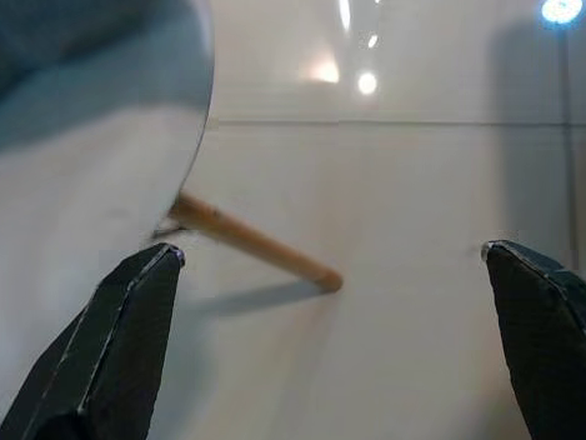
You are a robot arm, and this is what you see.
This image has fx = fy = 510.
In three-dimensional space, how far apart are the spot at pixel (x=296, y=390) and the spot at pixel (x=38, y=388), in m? The vector from the spot at pixel (x=296, y=390) to the spot at pixel (x=38, y=388) has a length of 0.511 m.
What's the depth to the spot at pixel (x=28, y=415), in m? The spot at pixel (x=28, y=415) sits 0.067 m from the camera.
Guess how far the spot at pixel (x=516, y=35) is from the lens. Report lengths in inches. From where the picture was taken, the spot at pixel (x=516, y=35) is about 28.7 in away.
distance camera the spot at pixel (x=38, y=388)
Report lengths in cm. The distance between the lens and the spot at pixel (x=38, y=388) is 7.0 cm.
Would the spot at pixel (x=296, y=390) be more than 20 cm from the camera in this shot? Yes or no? yes
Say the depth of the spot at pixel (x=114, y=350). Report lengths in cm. In camera coordinates, the spot at pixel (x=114, y=350) has a depth of 7.6 cm.
